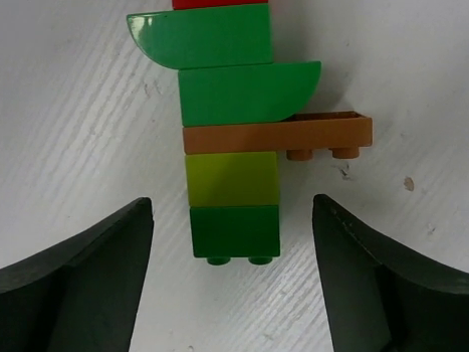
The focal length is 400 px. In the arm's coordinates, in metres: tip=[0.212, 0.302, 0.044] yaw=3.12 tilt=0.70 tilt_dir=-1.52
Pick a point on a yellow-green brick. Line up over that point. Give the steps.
Yellow-green brick: pixel (220, 179)
Spot straight below the gripper: (232, 206)
Offset right in the picture ≈ -0.003 m
Offset up in the picture ≈ 0.012 m
Picture right, in the arm's axes = (cos(yaw), sin(yaw)) = (cos(3.12), sin(3.12)) = (-1.000, 0.022)
Picture up, in the arm's axes = (-sin(yaw), cos(yaw)) = (-0.022, -1.000)
Move = offset right × picture right + offset up × picture up = -0.003 × (-1.000, 0.022) + 0.012 × (-0.022, -1.000) = (0.003, -0.012) m
Goal = tip + move = (0.212, 0.302) + (0.003, -0.012) = (0.215, 0.290) m
Distance to move = √(0.003² + (-0.012)²) = 0.012 m
Already lined up (within 0.02 m)? 0.012 < 0.02, so yes
